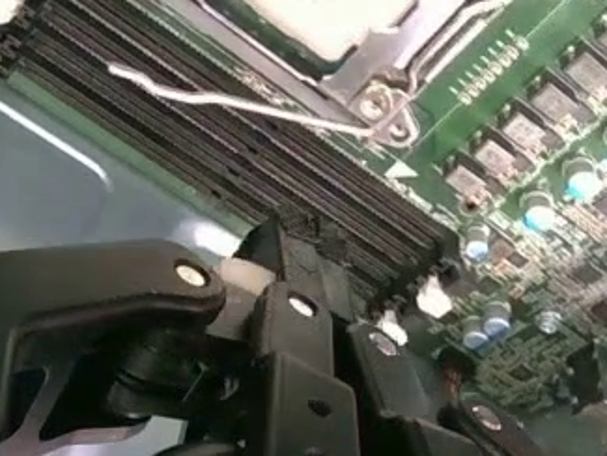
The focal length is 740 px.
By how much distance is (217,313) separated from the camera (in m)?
0.111

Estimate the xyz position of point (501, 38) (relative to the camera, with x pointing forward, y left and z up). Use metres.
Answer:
(0.192, -0.049, 0.047)

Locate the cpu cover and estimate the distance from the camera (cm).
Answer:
(398, 38), 18.9 cm

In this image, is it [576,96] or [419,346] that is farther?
[419,346]

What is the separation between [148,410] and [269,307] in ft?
0.079

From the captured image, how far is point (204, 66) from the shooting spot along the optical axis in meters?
0.207

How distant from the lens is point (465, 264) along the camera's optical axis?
0.224 metres

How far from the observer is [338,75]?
197mm

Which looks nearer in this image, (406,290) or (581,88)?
(581,88)

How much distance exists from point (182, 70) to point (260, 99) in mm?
23

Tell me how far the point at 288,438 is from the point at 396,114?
0.461ft

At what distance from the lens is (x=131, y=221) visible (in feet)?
0.723

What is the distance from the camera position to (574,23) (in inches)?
7.38

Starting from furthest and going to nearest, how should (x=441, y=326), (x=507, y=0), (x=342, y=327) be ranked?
1. (x=441, y=326)
2. (x=507, y=0)
3. (x=342, y=327)

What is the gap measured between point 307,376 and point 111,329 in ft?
0.087

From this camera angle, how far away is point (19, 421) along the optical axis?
0.088 m

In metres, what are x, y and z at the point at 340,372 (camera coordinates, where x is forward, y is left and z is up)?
(0.118, -0.006, -0.023)

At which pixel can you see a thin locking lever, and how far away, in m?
(232, 101), 0.210 m

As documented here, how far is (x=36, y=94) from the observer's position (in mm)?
218
